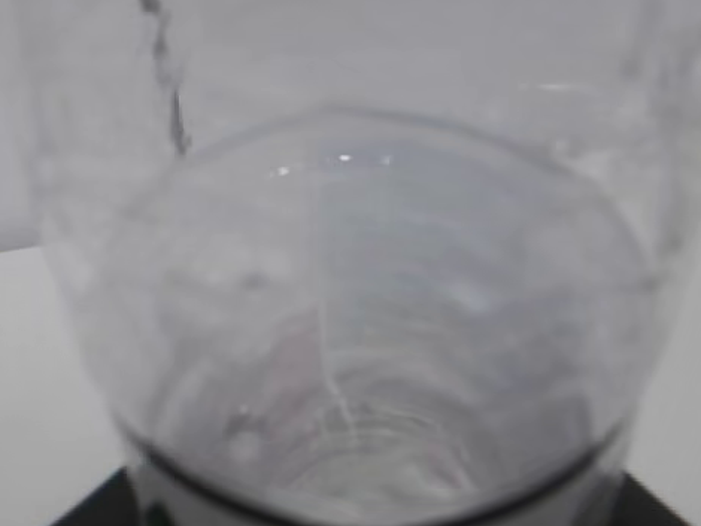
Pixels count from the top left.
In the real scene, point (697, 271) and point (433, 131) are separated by 12cm, point to point.
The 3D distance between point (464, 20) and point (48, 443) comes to 22cm.
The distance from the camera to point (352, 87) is 31cm.
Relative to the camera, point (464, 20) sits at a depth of 30cm.
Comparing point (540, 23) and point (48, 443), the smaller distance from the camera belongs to point (48, 443).
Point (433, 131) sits 32cm from the camera.
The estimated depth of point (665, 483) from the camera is 19cm.
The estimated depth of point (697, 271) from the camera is 27cm.
